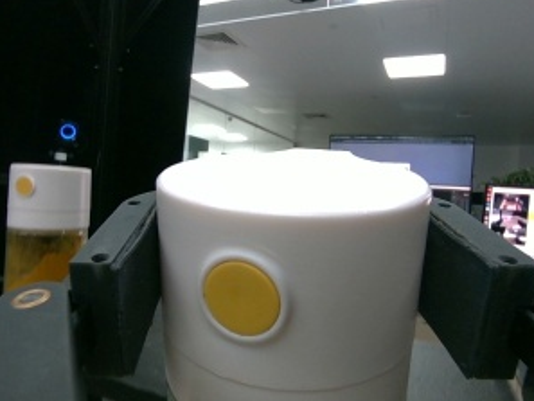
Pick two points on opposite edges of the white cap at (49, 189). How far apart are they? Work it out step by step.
Actual size: about 4.1 cm
Opposite edges: (49, 166), (49, 229)
Size in pixels = 229 - 166 = 63 px
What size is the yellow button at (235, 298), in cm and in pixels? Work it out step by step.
Actual size: about 1.4 cm
Opposite edges: (205, 298), (279, 298)
Size in pixels = 279 - 205 = 74 px
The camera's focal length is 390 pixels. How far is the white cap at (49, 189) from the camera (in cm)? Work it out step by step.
Depth = focal length * actual size / size in pixels = 390 * 4.1 / 63 = 25.4 cm
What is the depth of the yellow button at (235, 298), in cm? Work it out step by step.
Depth = focal length * actual size / size in pixels = 390 * 1.4 / 74 = 7.4 cm
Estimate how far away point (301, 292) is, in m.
0.07
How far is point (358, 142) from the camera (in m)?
4.57
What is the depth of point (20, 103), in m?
1.23
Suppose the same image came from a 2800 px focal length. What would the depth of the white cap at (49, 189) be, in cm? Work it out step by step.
Depth = focal length * actual size / size in pixels = 2800 * 4.1 / 63 = 182.2 cm
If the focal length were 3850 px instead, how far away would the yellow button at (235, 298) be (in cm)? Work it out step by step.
Depth = focal length * actual size / size in pixels = 3850 * 1.4 / 74 = 72.8 cm
